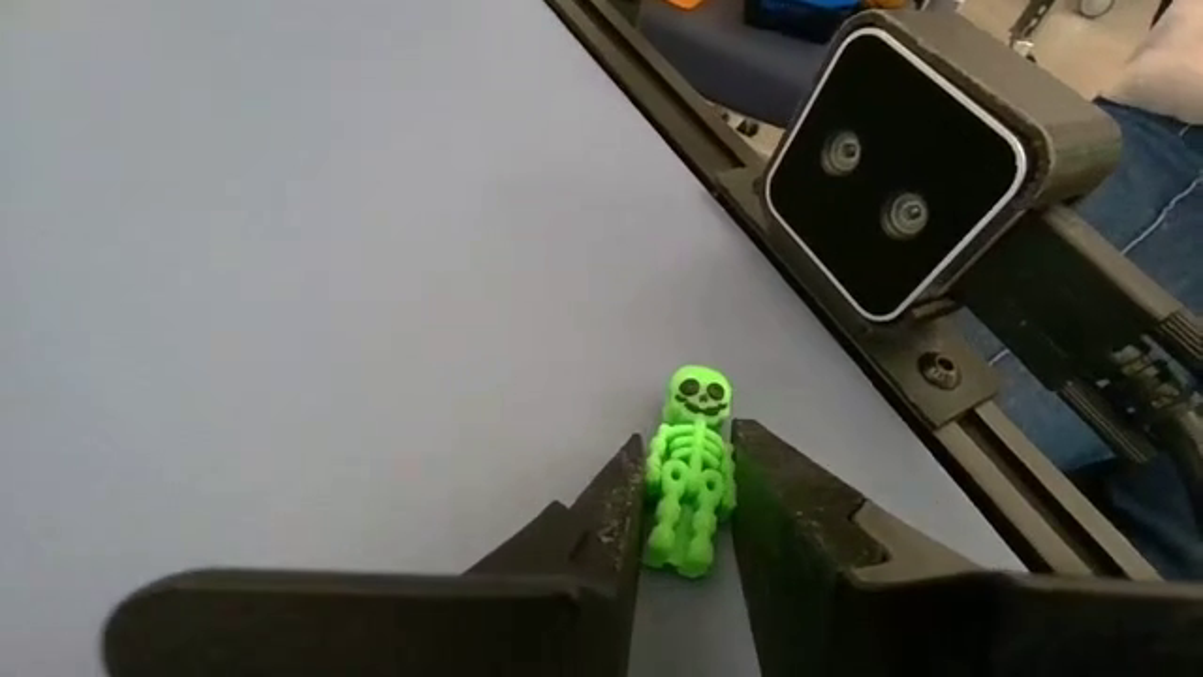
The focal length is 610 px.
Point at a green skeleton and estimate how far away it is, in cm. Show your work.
Position in the image: (690, 467)
Edges: (688, 578), (693, 365)
Apparent size = sqrt((693 - 688)^2 + (578 - 365)^2) = 213 px
Real size ≈ 3.5 cm
Distance = focal length * real size / apparent size = 610 * 3.5 / 213 = 10.0 cm
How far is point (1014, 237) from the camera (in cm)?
10.2
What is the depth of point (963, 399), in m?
0.123
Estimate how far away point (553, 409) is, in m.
0.112
